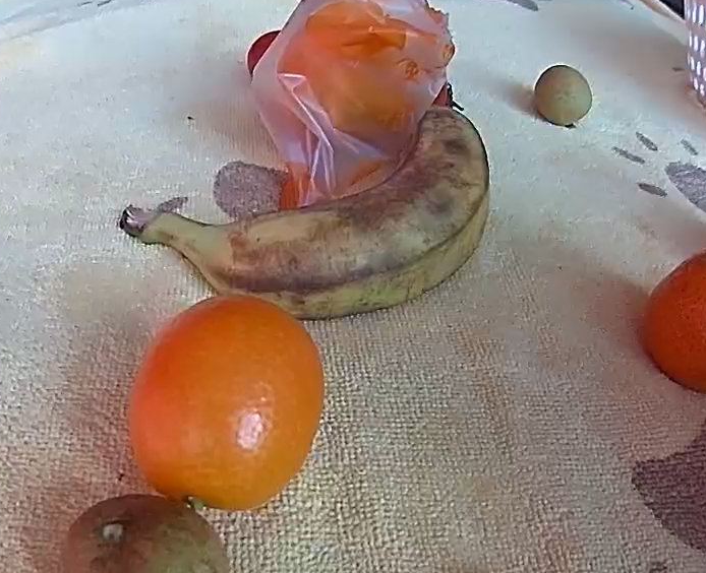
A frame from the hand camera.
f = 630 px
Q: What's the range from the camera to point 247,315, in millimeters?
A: around 112 millimeters
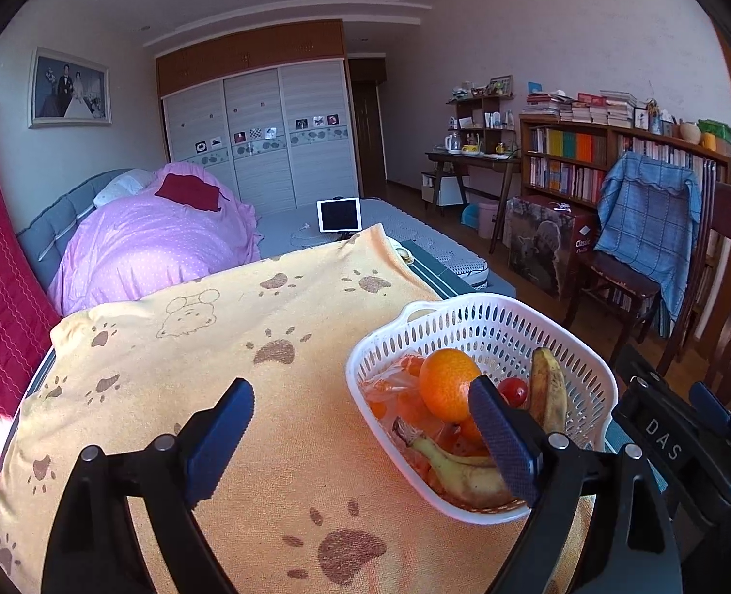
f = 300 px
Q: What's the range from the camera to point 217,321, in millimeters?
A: around 369 millimeters
